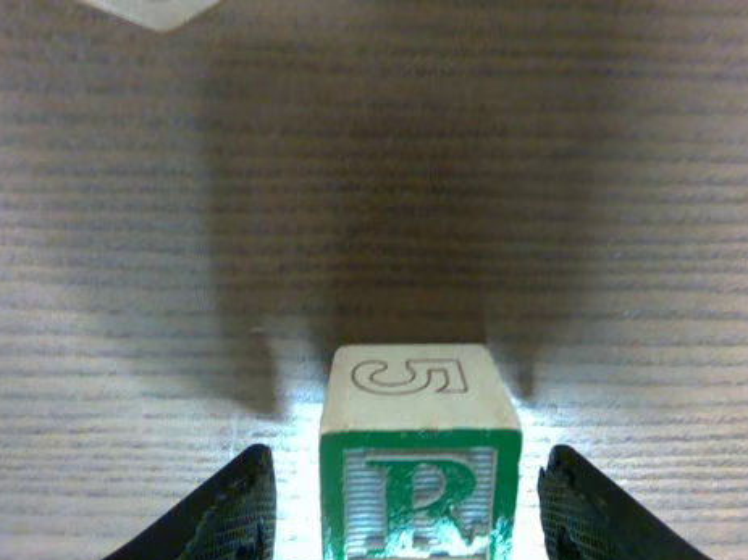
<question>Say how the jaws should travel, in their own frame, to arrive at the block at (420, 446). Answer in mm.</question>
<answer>The move is 3 millimetres to the right, 20 millimetres up and 14 millimetres back.</answer>
